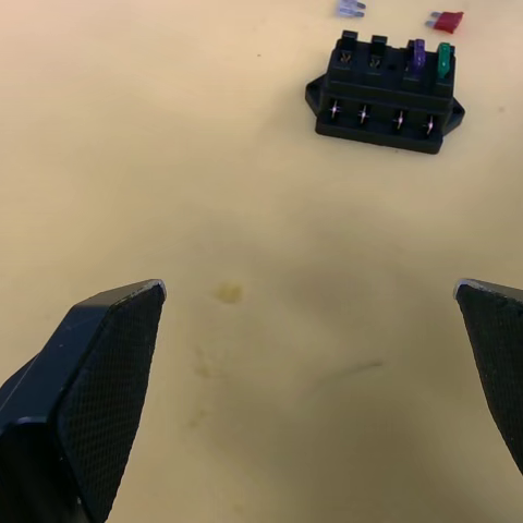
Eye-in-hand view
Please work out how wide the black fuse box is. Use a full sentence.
The width across the black fuse box works out to 4.7 cm.
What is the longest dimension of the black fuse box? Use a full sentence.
End to end, the black fuse box spans about 7.2 cm.
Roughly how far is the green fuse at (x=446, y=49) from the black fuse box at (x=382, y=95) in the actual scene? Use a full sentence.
The Euclidean distance from the green fuse at (x=446, y=49) to the black fuse box at (x=382, y=95) measures 3.3 cm.
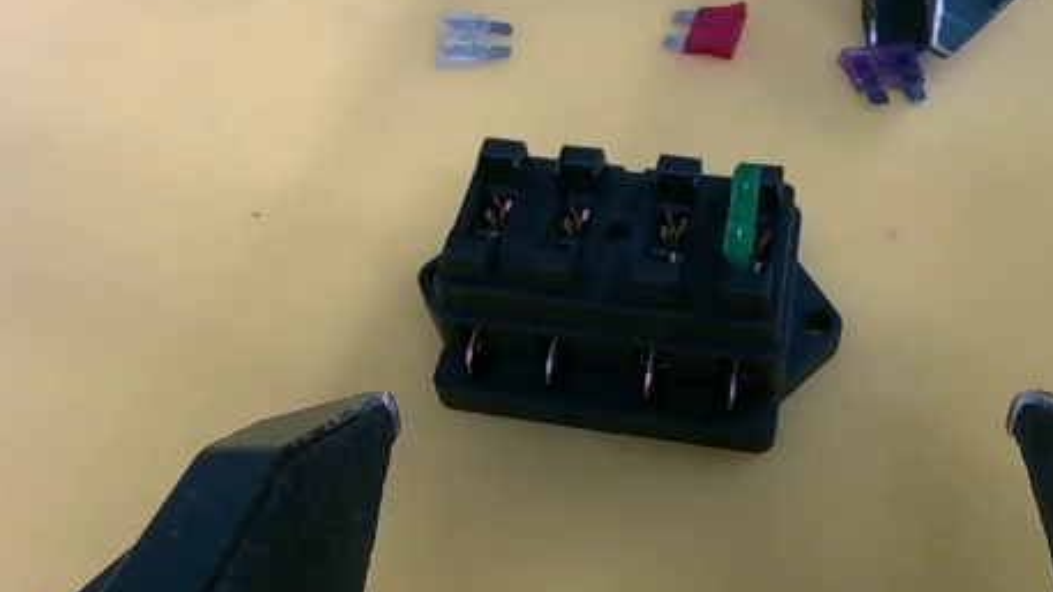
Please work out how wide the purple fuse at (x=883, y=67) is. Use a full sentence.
The width across the purple fuse at (x=883, y=67) works out to 1.7 cm.
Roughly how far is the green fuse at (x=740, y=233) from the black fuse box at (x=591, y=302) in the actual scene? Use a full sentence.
The Euclidean distance from the green fuse at (x=740, y=233) to the black fuse box at (x=591, y=302) measures 2.8 cm.
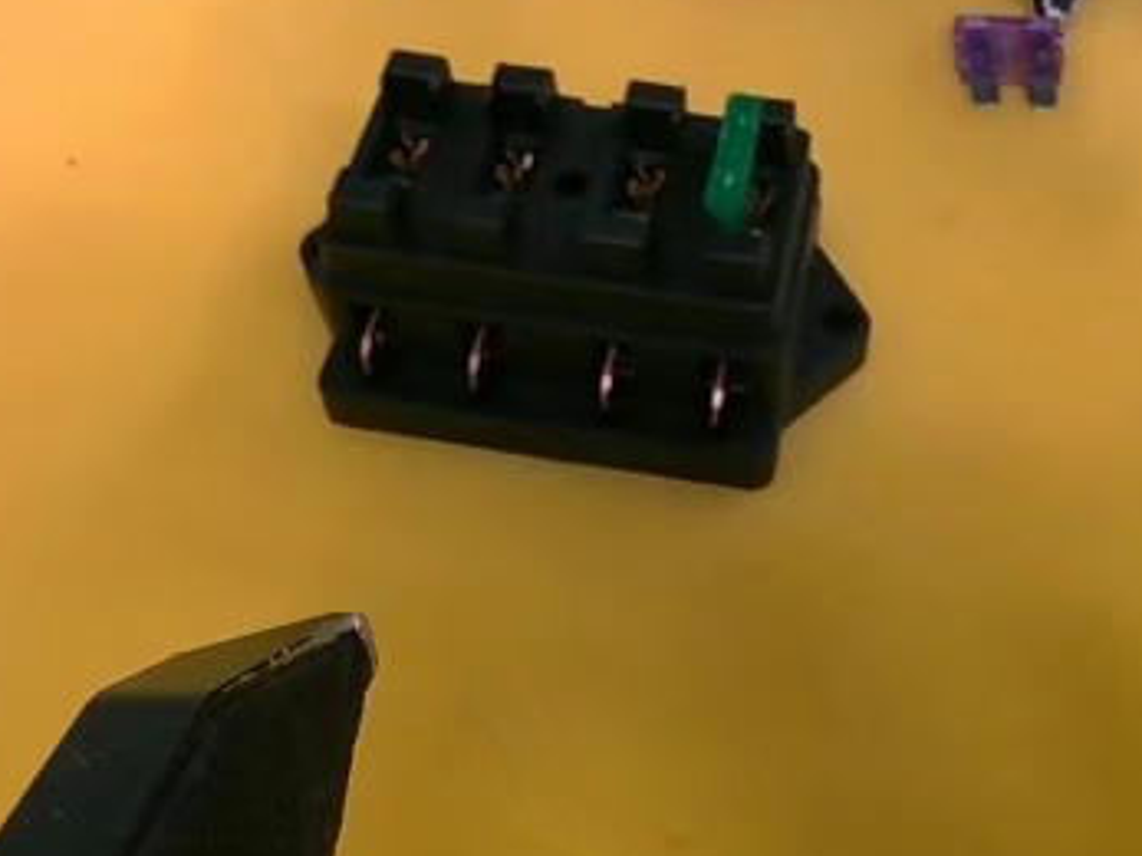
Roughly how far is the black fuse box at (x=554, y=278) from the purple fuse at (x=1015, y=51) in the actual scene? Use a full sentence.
The Euclidean distance from the black fuse box at (x=554, y=278) to the purple fuse at (x=1015, y=51) measures 10.3 cm.
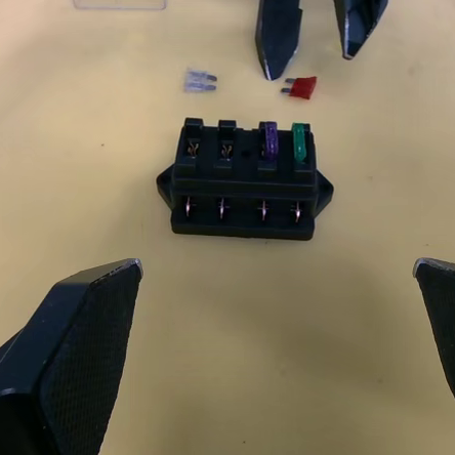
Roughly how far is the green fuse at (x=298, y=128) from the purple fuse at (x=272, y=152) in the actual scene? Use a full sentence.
The Euclidean distance from the green fuse at (x=298, y=128) to the purple fuse at (x=272, y=152) measures 1.8 cm.
